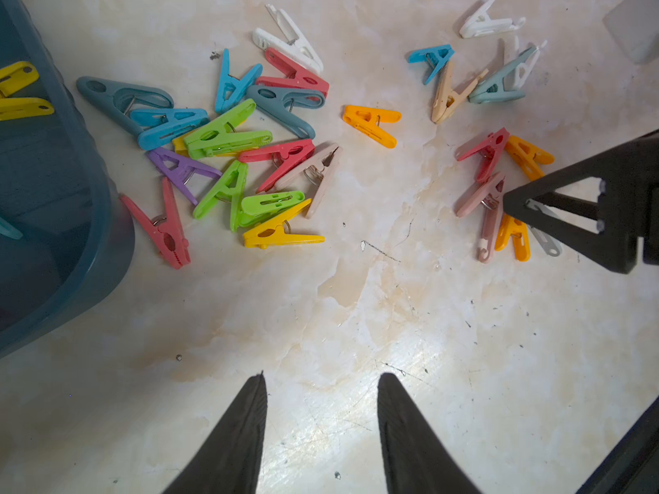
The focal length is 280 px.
Could you estimate how far the spot at pixel x=191, y=280 is from the camera? [metres]
0.178
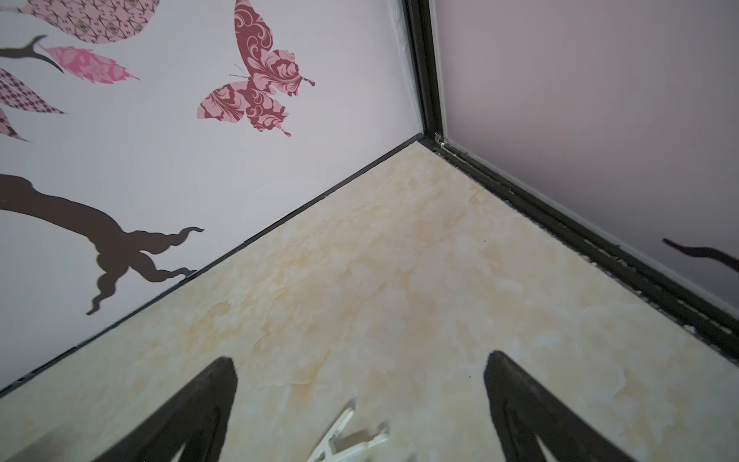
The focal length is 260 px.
Could you estimate how far the spot at pixel x=168, y=74 is from the camera? [metres]
0.368
